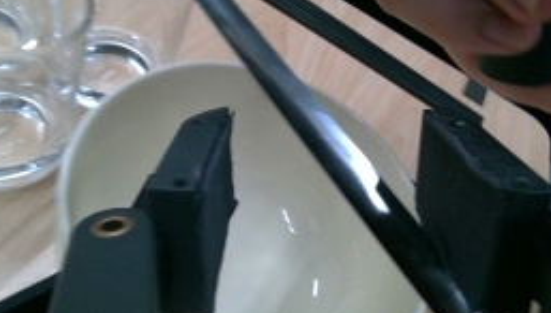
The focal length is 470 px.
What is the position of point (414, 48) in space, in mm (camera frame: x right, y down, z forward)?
(135, -105, 441)

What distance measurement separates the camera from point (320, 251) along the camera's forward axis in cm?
19.8

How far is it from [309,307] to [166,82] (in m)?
0.103

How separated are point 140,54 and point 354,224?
0.139 m

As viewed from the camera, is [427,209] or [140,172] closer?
[427,209]

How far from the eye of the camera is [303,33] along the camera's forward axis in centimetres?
39.4

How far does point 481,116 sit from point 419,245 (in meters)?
0.351

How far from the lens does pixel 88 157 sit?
0.470 feet

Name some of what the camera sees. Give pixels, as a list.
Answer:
- metal spoon (260, 65)

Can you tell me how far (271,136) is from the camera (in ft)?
0.659

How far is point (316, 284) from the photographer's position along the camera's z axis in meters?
0.192

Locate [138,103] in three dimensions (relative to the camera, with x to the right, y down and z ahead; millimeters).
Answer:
(-49, -19, 165)

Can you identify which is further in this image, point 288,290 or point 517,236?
point 288,290

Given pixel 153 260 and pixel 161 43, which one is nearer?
pixel 153 260

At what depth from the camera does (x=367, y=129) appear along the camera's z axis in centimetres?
18.8

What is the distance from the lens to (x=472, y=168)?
74 mm

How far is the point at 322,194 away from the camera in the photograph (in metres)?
0.202

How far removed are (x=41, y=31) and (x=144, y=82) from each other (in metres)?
0.100
